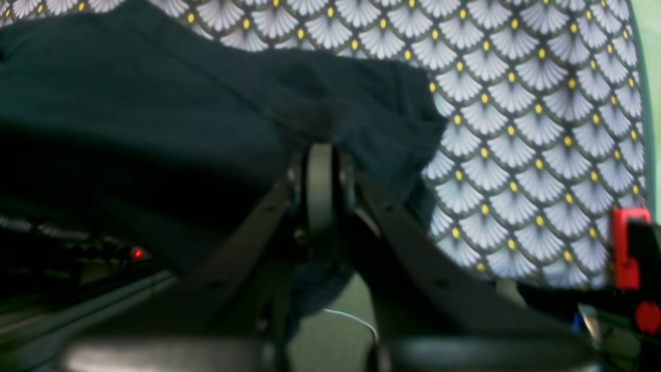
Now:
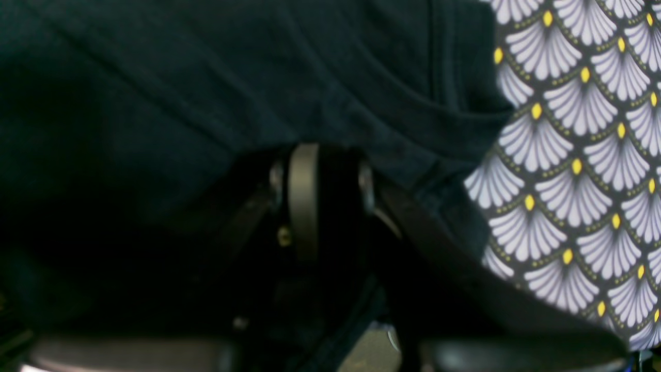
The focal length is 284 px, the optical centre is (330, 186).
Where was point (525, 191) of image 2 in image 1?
[455, 168]
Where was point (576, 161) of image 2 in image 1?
[483, 149]
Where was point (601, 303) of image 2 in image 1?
[510, 240]
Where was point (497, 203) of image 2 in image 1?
[439, 176]
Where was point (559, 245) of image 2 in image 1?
[479, 201]
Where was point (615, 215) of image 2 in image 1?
[512, 182]
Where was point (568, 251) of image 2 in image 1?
[484, 205]
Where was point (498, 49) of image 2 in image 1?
[432, 83]
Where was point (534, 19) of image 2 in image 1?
[451, 67]
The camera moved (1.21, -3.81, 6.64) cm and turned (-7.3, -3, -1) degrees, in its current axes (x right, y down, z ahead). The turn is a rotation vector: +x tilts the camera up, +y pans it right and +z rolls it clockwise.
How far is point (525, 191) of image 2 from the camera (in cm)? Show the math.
Match in image 1: (455, 168)
Lens distortion: small
Without the rotation = (455, 168) rotated by (7.3, 3, 1) degrees = (476, 133)
Parallax in y = 133 - 191 = -58 px
Pixels from centre = 133 - 186 = -53 px
Depth = (focal length * move down - pixels from centre * move ahead) / parallax = (284 * (-3.81) - (-53) * 6.64) / (-58) = (-1082.04 - (-351.92)) / (-58) = -730.12 / (-58) = 12.6 cm
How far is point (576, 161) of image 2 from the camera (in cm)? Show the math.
Match in image 1: (483, 149)
Lens distortion: small
Without the rotation = (483, 149) rotated by (7.3, 3, 1) degrees = (508, 113)
Parallax in x = 508 - 576 = -68 px
Pixels from centre = 508 - 330 = 178 px
Depth = (focal length * move right - pixels from centre * move ahead) / parallax = (284 * 1.21 - 178 * 6.64) / (-68) = (343.64 - 1181.92) / (-68) = -838.28 / (-68) = 12.3 cm
